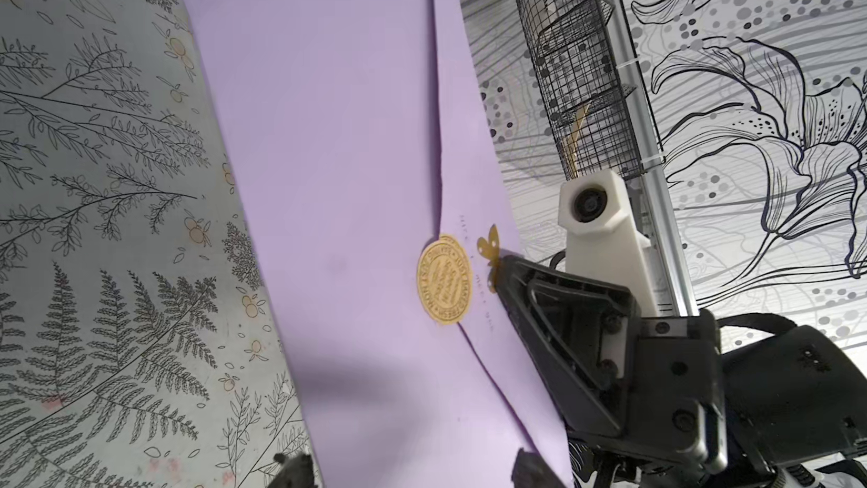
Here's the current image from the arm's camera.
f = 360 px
Operator: Which horizontal and vertical shift centers the end effector on the round gold sticker? In centimetres, please. Tell me briefly.
Robot: Move 1.2 cm right and 3.3 cm up to align with the round gold sticker.
Operator: Which horizontal and vertical shift centers the end effector on the envelope? In centimetres, please. Tell me briefly.
Robot: Move 1.9 cm left and 9.6 cm up to align with the envelope.
Operator: Does the TCP fall short of the round gold sticker after 3.2 cm along its heading? Write 1 for yes and 0 for no.
Robot: 1
